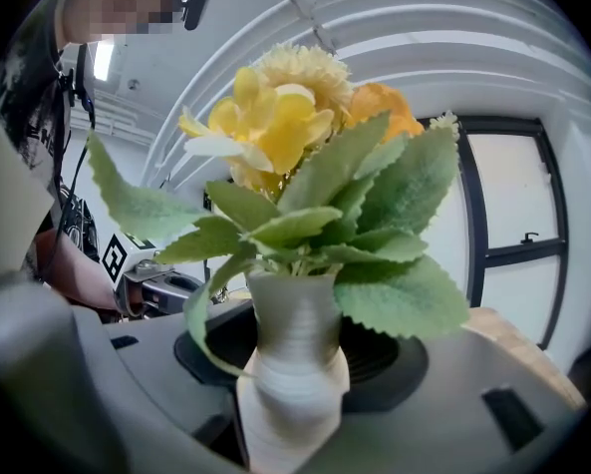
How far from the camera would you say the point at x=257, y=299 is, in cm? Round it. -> 8
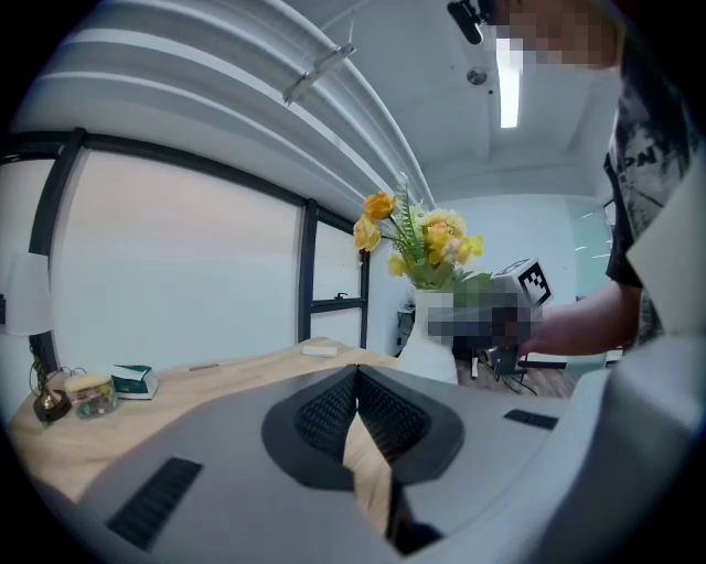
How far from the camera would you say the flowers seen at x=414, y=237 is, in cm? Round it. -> 21
